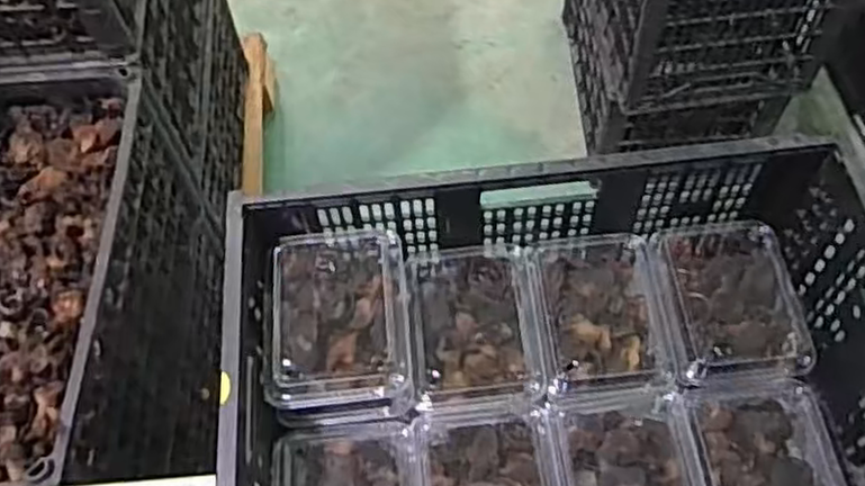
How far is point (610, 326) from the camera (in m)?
0.801
